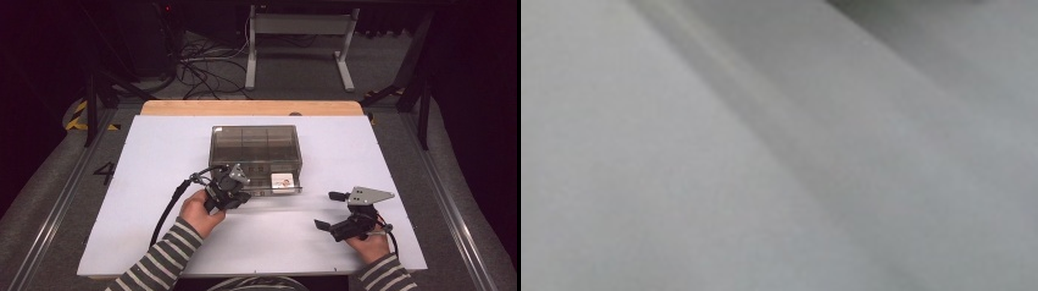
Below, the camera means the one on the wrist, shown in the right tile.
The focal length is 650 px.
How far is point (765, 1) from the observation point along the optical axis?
0.191 meters

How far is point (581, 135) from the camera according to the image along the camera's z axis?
6.33 inches

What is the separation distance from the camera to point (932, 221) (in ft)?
0.462

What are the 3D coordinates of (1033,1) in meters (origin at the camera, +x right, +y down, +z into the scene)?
(0.072, -0.041, 0.184)

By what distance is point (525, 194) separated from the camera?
0.492ft

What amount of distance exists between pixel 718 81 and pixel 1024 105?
0.077 meters

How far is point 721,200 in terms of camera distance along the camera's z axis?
14.7 centimetres

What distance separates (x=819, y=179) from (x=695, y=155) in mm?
30

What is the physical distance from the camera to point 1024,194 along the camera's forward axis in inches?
5.67

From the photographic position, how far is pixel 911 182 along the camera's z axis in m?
0.147

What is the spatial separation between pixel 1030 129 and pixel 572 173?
109 millimetres

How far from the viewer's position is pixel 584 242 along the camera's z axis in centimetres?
14.1

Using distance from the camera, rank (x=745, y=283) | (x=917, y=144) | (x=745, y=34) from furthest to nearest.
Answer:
1. (x=745, y=34)
2. (x=917, y=144)
3. (x=745, y=283)

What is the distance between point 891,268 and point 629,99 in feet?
0.261

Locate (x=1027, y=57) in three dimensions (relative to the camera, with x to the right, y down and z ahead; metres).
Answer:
(0.064, -0.023, 0.170)

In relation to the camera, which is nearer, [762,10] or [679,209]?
[679,209]

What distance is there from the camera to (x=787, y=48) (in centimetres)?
17.7

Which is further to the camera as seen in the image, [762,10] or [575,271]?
[762,10]

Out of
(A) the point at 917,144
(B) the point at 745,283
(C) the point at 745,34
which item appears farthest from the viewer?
(C) the point at 745,34

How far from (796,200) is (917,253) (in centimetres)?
2.8

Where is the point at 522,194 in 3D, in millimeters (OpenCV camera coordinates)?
(-60, 11, 150)
